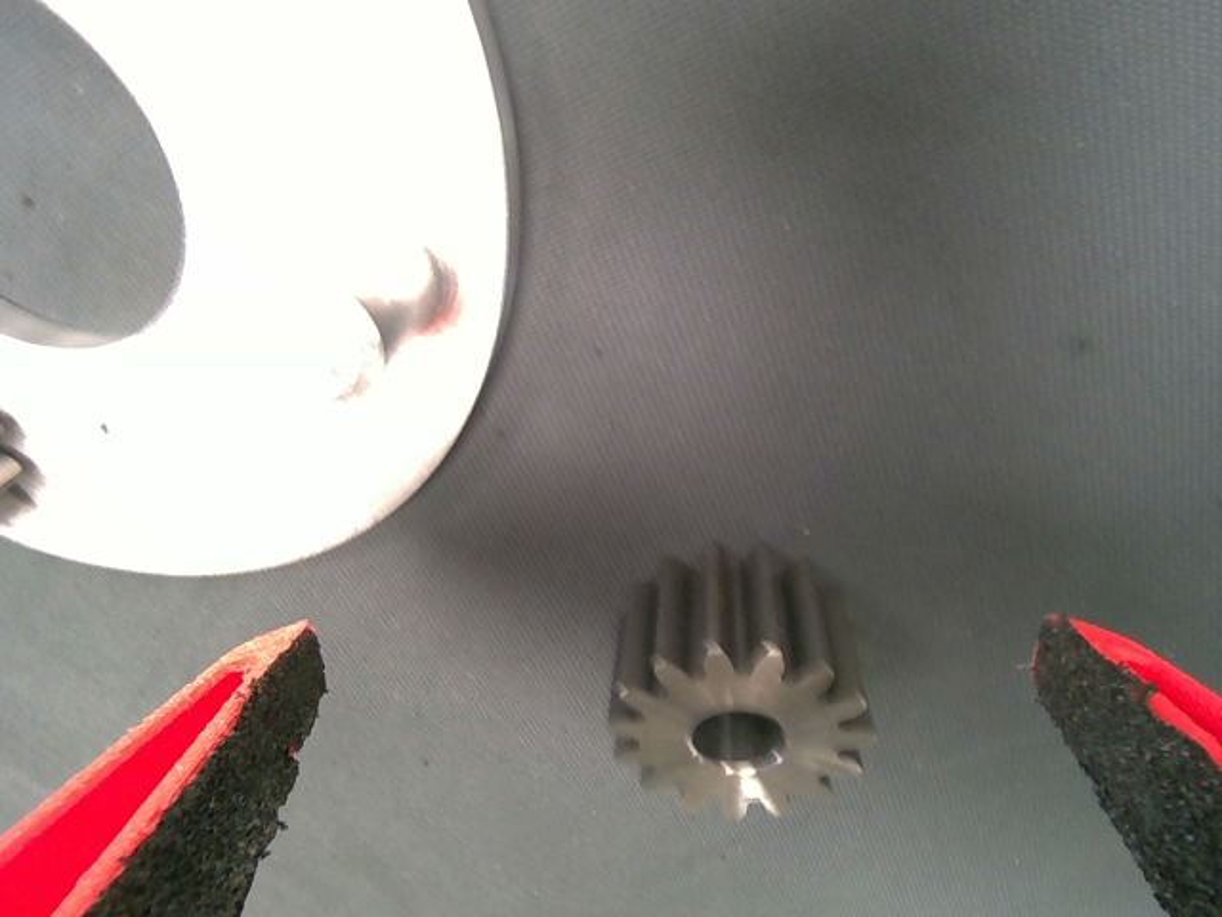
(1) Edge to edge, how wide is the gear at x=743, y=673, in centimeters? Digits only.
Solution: 4.0
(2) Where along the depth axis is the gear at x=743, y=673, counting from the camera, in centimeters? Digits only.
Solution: 10.7
